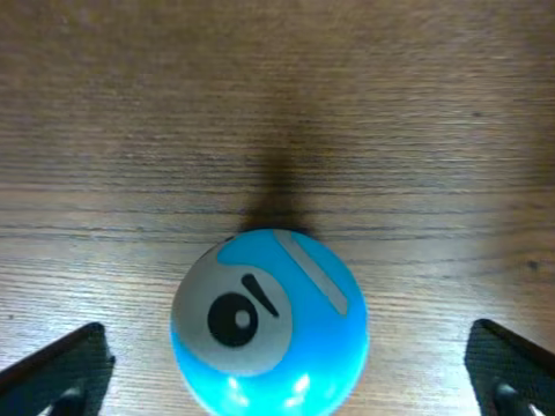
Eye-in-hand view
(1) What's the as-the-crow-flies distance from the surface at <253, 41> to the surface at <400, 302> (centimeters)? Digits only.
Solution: 11.0
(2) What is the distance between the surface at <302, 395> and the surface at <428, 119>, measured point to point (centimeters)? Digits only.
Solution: 9.5
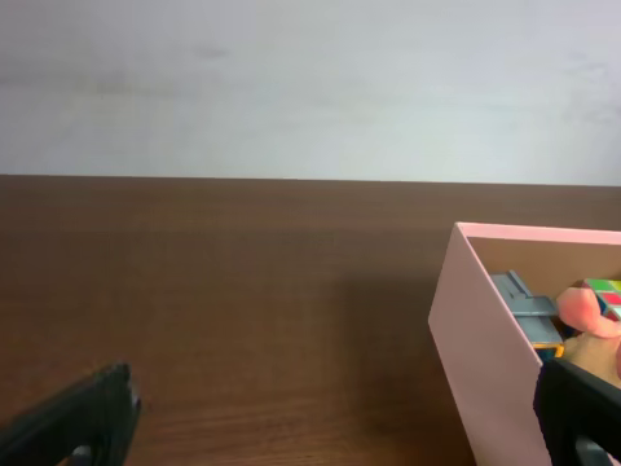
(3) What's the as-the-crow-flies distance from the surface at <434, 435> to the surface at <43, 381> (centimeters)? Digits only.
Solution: 26.7
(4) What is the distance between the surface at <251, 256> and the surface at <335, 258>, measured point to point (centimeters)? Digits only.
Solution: 8.9
